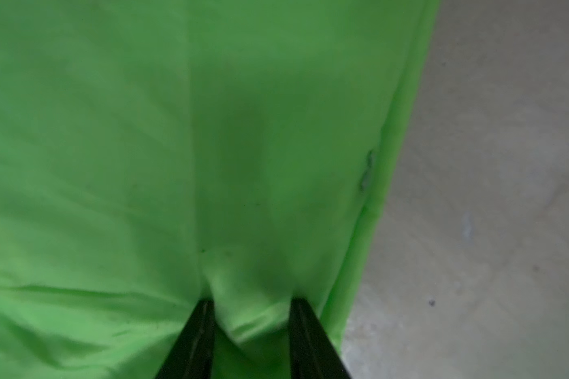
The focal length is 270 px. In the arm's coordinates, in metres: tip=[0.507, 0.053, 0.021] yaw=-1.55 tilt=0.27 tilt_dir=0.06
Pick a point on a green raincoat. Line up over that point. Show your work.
Green raincoat: at (88, 115)
Spot straight below the gripper: (258, 316)
Gap right in the image: about -0.051 m
Gap up in the image: about 0.066 m
Image right, in the arm's axes = (cos(yaw), sin(yaw)) = (cos(-1.55), sin(-1.55)) = (0.021, -1.000)
Image up, in the arm's axes = (-sin(yaw), cos(yaw)) = (1.000, 0.021)
Move = gap right * image right + gap up * image up = -0.051 * (0.021, -1.000) + 0.066 * (1.000, 0.021) = (0.065, 0.052) m
Goal = tip + move = (0.507, 0.053) + (0.065, 0.052) = (0.572, 0.105) m
Distance to move = sqrt(0.065^2 + 0.052^2) = 0.083 m
Lined up already (within 0.02 m)? 0.083 >= 0.02, so no
